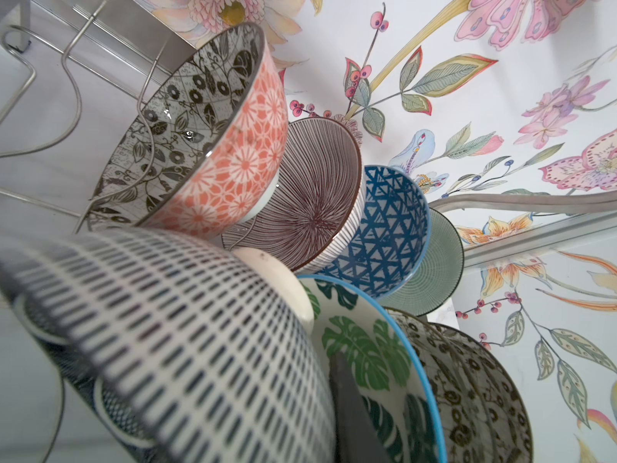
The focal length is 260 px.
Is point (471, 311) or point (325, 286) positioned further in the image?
point (471, 311)

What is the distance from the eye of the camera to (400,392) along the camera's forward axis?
4.67 inches

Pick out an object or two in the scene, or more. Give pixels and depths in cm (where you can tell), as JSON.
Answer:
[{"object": "dash-patterned bowl", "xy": [174, 340]}, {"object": "green leaf bowl", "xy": [366, 348], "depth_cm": 14.4}]

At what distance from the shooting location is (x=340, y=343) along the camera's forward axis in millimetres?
158

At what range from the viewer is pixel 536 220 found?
1.687 ft

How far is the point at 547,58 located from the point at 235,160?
367 millimetres

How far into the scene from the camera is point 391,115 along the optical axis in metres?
0.329

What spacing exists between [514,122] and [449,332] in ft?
0.956

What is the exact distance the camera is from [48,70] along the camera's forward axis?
168mm

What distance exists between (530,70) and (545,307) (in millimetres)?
442

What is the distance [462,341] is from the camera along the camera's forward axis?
0.213m

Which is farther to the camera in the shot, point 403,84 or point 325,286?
point 403,84

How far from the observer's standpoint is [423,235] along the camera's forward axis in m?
0.185

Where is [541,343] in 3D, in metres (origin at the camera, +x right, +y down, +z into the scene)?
(0.445, 0.200, 0.501)

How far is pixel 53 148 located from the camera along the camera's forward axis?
0.157 metres

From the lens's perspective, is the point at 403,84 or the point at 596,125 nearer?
the point at 403,84

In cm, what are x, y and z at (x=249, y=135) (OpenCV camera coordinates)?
(-2.2, -3.4, 9.5)

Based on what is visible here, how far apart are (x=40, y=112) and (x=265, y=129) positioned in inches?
6.43
